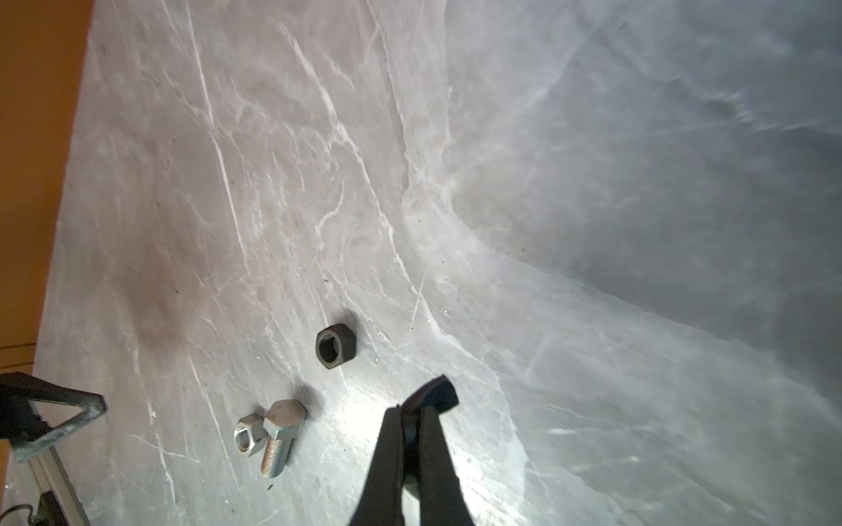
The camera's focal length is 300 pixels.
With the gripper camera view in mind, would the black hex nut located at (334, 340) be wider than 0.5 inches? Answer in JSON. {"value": true}
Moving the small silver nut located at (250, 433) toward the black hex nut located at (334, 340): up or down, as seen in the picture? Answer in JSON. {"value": "up"}
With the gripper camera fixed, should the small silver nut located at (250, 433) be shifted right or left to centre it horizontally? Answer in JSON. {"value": "right"}
